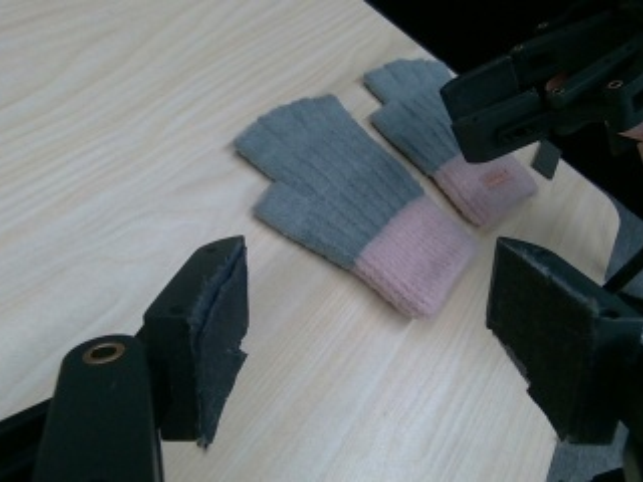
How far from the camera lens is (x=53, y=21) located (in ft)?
0.90

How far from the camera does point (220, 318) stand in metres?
0.08

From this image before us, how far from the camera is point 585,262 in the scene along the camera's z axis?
32.8 centimetres

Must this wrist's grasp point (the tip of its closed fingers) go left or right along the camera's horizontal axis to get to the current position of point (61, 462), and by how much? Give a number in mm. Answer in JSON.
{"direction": "left", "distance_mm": 41}

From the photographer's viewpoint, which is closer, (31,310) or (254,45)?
(31,310)

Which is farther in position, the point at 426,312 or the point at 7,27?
the point at 7,27

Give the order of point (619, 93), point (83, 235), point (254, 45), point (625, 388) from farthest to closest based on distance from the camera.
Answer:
point (254, 45) → point (83, 235) → point (619, 93) → point (625, 388)

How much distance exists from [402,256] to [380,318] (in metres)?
0.04

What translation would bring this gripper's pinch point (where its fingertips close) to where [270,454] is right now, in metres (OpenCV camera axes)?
(-0.035, 0.088, 0.082)

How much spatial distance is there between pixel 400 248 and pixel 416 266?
0.01 metres

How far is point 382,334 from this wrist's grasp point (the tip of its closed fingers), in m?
0.14

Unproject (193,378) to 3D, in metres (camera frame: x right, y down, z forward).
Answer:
(-0.020, 0.022, 0.070)

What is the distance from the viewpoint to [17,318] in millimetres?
190

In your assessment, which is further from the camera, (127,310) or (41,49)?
(41,49)

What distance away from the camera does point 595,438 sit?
7.2 centimetres

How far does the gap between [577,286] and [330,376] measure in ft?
0.54

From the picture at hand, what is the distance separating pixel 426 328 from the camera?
253 millimetres

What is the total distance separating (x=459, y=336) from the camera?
257 mm

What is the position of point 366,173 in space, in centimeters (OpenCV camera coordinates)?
(2.9, -4.3, 28.2)

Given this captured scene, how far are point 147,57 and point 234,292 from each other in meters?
0.26

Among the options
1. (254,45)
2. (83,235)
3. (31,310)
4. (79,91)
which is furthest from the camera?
(254,45)

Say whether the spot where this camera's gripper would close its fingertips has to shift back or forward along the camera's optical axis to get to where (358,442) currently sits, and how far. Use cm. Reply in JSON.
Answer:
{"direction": "forward", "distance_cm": 9.6}

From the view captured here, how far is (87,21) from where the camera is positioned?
11.12 inches

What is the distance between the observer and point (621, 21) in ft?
0.68

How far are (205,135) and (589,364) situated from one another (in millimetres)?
246

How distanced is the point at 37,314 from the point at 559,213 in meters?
0.35

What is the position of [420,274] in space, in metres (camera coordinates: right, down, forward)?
(0.056, 0.019, 0.246)
